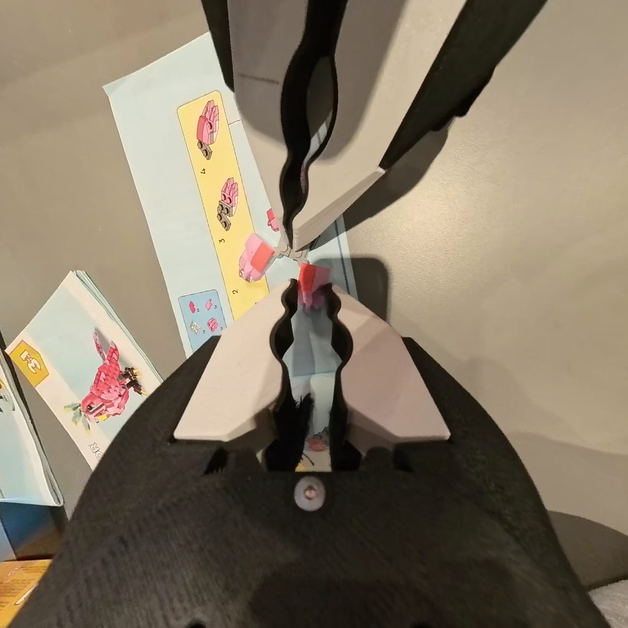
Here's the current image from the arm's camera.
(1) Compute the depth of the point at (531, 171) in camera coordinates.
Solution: Measured from the camera, the point at (531, 171) is 12.2 cm away.
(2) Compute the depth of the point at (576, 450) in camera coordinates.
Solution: Measured from the camera, the point at (576, 450) is 14.4 cm away.
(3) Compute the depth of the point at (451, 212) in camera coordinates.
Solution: Measured from the camera, the point at (451, 212) is 13.3 cm away.
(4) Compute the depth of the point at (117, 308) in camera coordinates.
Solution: Measured from the camera, the point at (117, 308) is 19.6 cm away.
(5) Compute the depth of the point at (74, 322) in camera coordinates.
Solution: Measured from the camera, the point at (74, 322) is 20.6 cm away.
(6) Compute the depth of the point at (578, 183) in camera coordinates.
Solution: Measured from the camera, the point at (578, 183) is 11.9 cm away.
